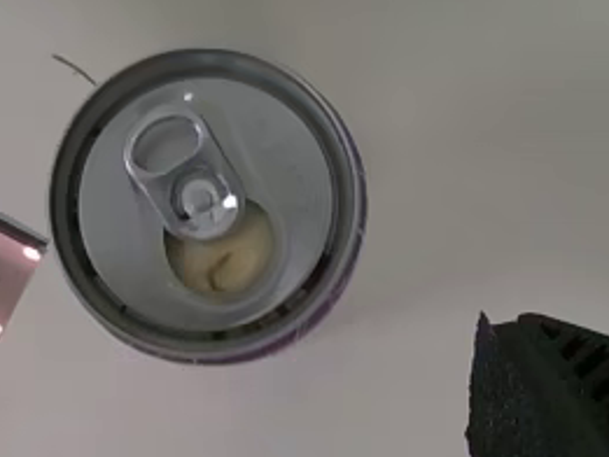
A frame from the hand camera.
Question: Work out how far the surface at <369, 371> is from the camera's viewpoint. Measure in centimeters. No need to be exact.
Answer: 30 centimeters, roughly.

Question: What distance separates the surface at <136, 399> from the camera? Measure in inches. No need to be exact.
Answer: Somewhere near 12 inches.

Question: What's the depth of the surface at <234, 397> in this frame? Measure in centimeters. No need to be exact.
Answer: It's roughly 30 centimeters from the lens.

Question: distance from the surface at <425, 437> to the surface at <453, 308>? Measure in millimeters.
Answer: 43 millimeters or so.

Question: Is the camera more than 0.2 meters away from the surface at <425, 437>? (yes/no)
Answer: yes

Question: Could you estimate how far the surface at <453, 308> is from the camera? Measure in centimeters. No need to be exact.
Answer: About 31 centimeters from the camera.

